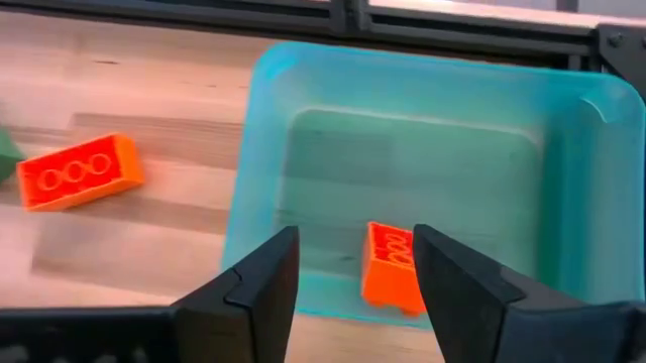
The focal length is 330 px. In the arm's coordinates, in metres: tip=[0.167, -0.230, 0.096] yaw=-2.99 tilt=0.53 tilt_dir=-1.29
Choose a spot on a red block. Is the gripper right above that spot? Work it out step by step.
Red block: at (392, 264)
Where the gripper would land: (357, 237)
Gap right in the picture: about 0.017 m
Gap up in the picture: about -0.014 m
Picture right, in the arm's axes = (cos(yaw), sin(yaw)) = (cos(-2.99), sin(-2.99)) = (-0.989, -0.151)
Picture up, in the arm's axes = (-sin(yaw), cos(yaw)) = (0.151, -0.989)
Move = gap right * picture right + gap up * picture up = 0.017 * (-0.989, -0.151) + (-0.014) * (0.151, -0.989) = (-0.019, 0.011) m
New position = tip + move = (0.167, -0.230) + (-0.019, 0.011) = (0.148, -0.219) m
Distance to move = sqrt((-0.019)^2 + 0.011^2) = 0.022 m
Lined up (within 0.02 m)? 0.022 >= 0.02, so no
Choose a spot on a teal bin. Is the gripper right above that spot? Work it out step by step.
Teal bin: at (424, 120)
Where the gripper would land: (357, 237)
Gap right in the picture: about 0.047 m
Gap up in the picture: about 0.080 m
Picture right, in the arm's axes = (cos(yaw), sin(yaw)) = (cos(-2.99), sin(-2.99)) = (-0.989, -0.151)
Picture up, in the arm's axes = (-sin(yaw), cos(yaw)) = (0.151, -0.989)
Move = gap right * picture right + gap up * picture up = 0.047 * (-0.989, -0.151) + 0.080 * (0.151, -0.989) = (-0.034, -0.086) m
New position = tip + move = (0.167, -0.230) + (-0.034, -0.086) = (0.133, -0.316) m
Distance to move = sqrt((-0.034)^2 + (-0.086)^2) = 0.092 m
Lined up (within 0.02 m)? 0.092 >= 0.02, so no
